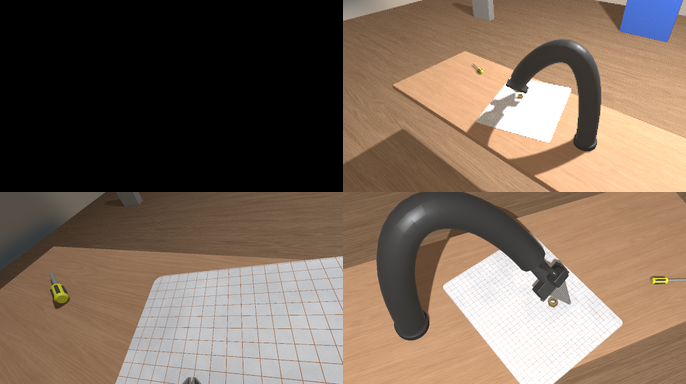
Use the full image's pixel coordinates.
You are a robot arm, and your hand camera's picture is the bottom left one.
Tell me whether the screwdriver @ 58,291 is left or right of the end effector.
Going by the photo, left.
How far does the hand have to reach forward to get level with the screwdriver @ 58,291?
Around 5.1in forward.
